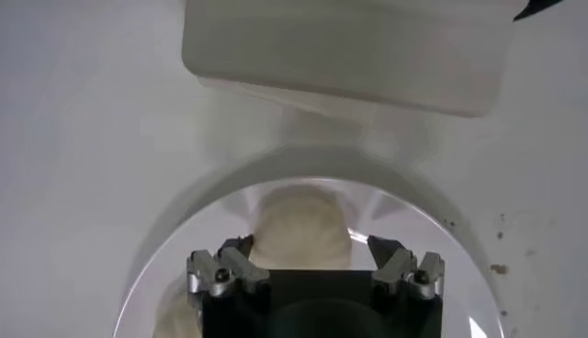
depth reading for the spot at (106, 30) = 263 mm.
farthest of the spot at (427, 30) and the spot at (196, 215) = The spot at (427, 30).
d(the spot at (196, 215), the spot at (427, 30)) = 255 mm.
